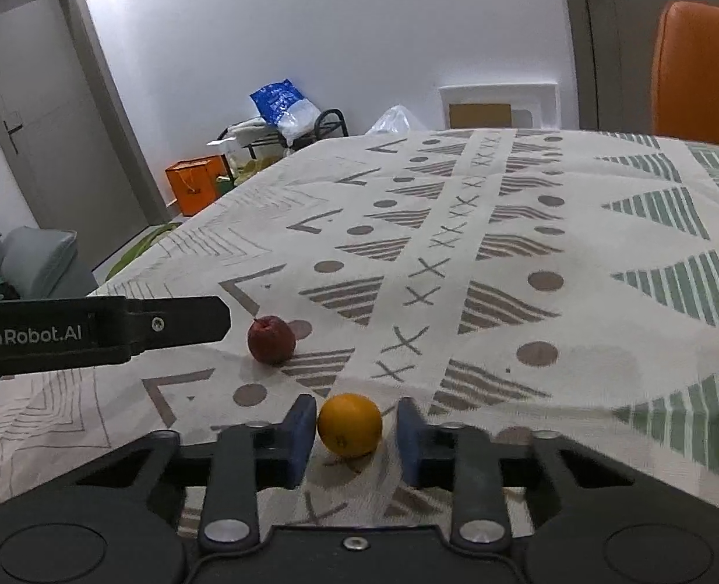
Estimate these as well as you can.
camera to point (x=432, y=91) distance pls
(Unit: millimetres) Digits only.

1592

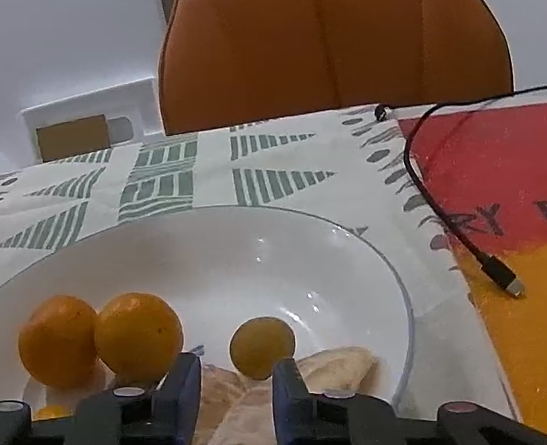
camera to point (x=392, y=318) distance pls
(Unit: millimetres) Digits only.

206

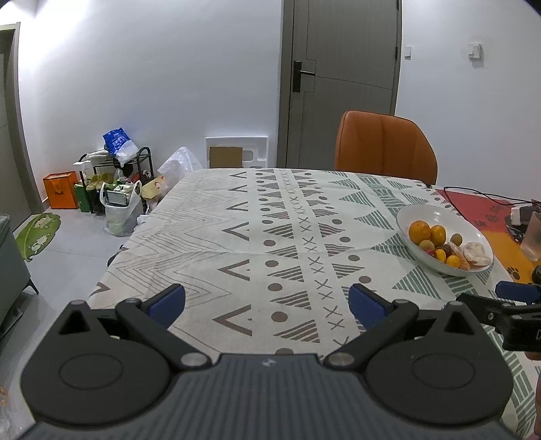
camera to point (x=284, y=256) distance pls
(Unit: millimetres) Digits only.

369

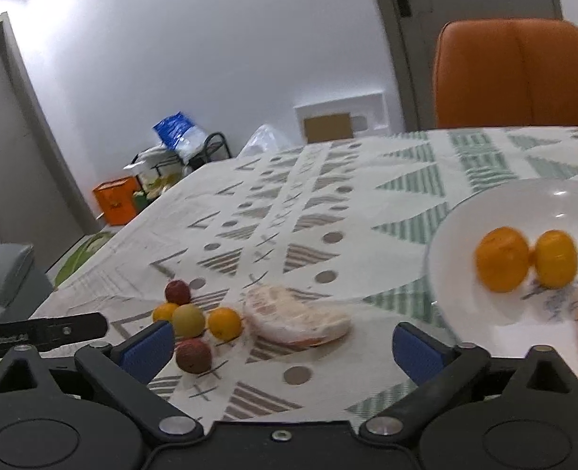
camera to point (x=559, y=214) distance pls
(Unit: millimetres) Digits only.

223

